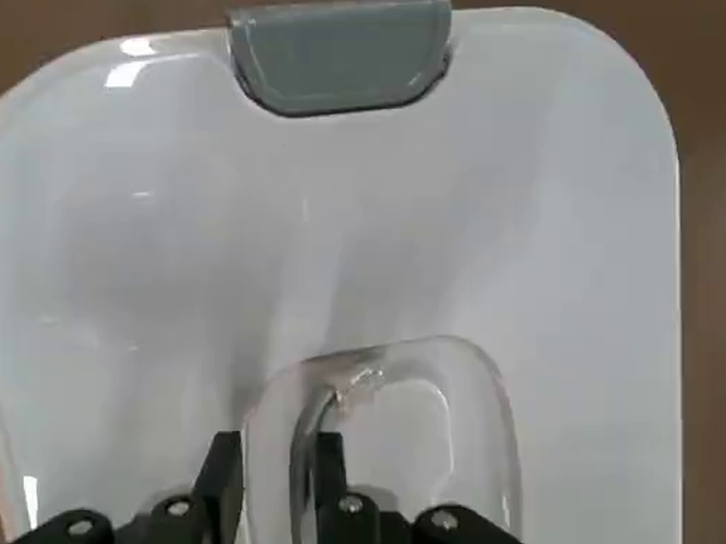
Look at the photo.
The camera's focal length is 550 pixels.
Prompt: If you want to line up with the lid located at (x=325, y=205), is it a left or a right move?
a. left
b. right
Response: b

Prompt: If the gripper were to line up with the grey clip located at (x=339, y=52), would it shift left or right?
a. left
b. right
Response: b

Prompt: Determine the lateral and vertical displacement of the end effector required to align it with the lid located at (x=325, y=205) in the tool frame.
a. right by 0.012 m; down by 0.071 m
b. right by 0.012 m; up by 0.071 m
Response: b

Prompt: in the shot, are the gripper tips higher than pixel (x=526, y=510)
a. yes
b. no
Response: a

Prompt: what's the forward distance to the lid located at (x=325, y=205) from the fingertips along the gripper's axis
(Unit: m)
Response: 0.015 m

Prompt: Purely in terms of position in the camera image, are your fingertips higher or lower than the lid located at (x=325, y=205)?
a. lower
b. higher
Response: a

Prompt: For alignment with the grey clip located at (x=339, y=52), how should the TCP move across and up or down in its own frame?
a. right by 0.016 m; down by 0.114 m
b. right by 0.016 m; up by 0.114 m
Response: b

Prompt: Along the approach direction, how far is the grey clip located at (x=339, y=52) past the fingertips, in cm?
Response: 1.4 cm

